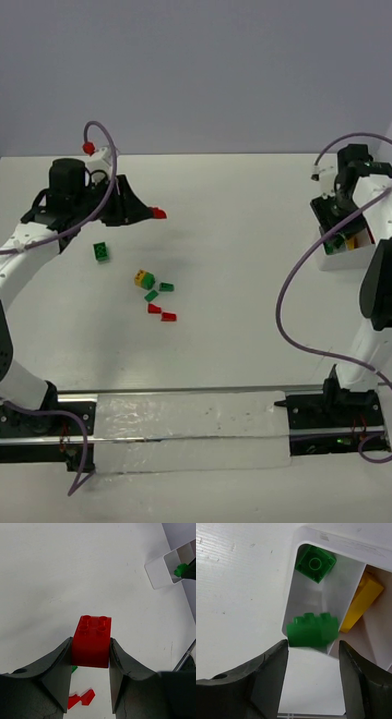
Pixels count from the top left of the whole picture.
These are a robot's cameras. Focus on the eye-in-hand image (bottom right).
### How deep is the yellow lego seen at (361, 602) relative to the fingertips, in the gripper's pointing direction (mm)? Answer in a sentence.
Counting only the direction the gripper points, the yellow lego seen at (361, 602) is ahead of the jaw tips by 51 millimeters.

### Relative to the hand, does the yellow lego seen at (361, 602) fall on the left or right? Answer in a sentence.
The yellow lego seen at (361, 602) is positioned to the gripper's right.

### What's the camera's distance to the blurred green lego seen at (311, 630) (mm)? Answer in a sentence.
Looking through the camera, the blurred green lego seen at (311, 630) is about 142 millimeters away.

